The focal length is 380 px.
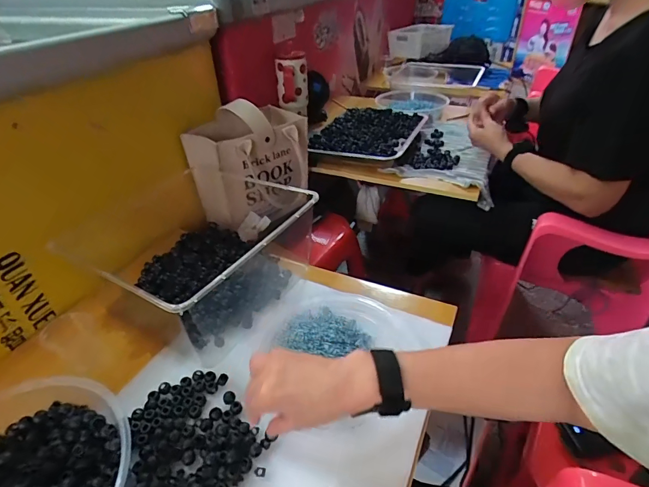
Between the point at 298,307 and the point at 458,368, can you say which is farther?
the point at 298,307

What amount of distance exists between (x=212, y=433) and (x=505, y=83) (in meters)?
1.553

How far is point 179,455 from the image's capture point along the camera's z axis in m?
0.460

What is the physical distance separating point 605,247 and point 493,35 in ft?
4.145

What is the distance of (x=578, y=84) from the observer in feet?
2.515

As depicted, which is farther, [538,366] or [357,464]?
[357,464]

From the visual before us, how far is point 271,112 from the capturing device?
913mm

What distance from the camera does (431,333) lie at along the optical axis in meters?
0.608

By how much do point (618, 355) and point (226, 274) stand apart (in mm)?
417

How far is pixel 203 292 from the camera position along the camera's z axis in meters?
0.472

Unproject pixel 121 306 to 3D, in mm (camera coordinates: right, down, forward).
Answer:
(-346, 108, 655)

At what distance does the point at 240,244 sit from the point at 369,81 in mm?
983

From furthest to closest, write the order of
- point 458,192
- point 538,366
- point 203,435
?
point 458,192, point 203,435, point 538,366

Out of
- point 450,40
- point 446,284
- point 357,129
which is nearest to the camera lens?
point 357,129

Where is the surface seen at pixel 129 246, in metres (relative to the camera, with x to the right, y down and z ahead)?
(-0.441, 0.007, 0.865)

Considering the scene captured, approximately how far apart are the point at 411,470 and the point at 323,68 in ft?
4.101

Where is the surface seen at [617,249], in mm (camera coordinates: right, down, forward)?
(562, 12, 738)

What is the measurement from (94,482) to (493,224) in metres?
0.890

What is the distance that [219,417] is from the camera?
0.496 metres

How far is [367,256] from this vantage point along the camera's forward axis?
51.92 inches

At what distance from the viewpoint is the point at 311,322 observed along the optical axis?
600mm

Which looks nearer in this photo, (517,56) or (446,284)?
(446,284)

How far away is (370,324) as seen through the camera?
62.5cm
